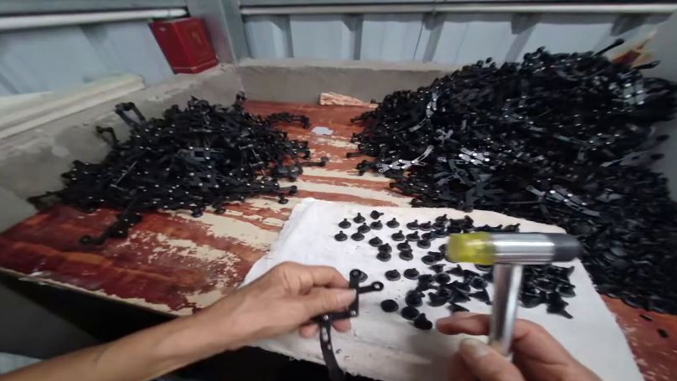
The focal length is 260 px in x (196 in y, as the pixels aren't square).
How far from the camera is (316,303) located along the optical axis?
17.3cm

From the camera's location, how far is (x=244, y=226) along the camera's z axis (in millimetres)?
361

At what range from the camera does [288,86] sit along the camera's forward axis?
826 mm

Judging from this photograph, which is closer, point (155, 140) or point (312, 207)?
point (312, 207)

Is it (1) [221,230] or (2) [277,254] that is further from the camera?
(1) [221,230]

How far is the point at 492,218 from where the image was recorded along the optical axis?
1.162ft

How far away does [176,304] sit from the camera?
0.813 feet

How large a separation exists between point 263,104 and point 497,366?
2.934ft

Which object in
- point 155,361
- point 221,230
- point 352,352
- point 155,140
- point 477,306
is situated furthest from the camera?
point 155,140

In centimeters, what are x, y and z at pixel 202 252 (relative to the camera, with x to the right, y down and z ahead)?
(-17.8, 10.8, 31.5)

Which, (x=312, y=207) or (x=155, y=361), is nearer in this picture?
(x=155, y=361)

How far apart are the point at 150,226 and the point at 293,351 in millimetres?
303

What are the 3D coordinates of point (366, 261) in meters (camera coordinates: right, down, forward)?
(0.032, 0.109, 0.289)

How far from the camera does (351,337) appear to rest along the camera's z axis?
21.3cm

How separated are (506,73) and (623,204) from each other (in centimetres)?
37.3

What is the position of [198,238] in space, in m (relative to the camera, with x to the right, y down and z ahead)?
(-0.195, 0.088, 0.339)

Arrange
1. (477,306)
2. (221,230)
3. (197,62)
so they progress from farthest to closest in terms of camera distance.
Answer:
(197,62), (221,230), (477,306)

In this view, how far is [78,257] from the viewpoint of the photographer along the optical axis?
0.30 m

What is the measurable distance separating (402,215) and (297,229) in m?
0.15

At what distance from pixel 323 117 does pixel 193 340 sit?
0.73m

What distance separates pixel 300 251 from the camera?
30.2 cm

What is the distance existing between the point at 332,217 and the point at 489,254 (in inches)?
8.98

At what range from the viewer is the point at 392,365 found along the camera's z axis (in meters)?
0.20
